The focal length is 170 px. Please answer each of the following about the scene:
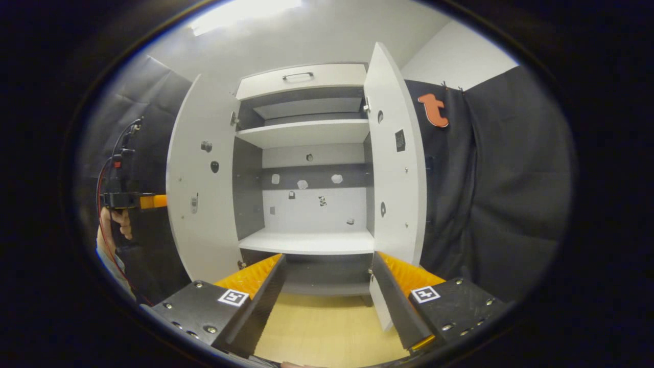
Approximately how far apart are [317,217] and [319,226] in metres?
0.043

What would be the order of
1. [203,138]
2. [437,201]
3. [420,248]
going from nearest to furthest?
[420,248] → [203,138] → [437,201]

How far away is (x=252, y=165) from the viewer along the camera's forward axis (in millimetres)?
577

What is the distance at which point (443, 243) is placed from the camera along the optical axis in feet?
2.457

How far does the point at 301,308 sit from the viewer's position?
0.449m

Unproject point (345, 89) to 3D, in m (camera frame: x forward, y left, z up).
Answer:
(0.442, -0.056, 0.362)

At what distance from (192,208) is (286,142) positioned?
426 mm

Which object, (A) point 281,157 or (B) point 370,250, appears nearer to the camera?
(B) point 370,250

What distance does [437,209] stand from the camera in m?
0.734

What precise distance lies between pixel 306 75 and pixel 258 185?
506mm

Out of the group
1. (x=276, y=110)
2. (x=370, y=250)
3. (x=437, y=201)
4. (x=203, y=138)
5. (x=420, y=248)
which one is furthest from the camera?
(x=437, y=201)

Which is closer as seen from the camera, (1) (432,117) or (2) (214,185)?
(2) (214,185)

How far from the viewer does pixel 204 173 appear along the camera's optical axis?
31.6cm

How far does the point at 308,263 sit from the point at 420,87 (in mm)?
1263

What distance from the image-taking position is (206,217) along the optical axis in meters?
0.318

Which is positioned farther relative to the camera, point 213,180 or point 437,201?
point 437,201

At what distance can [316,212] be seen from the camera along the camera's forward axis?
2.155 feet

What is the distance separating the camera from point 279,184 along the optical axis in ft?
2.167

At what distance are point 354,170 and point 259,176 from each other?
1.286ft

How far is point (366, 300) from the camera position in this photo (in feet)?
1.484

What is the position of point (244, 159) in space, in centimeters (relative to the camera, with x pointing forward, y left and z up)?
(51.9, 29.5, 11.5)

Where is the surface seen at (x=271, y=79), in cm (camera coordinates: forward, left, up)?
(43.5, 20.3, 43.4)

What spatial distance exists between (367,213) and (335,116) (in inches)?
18.82
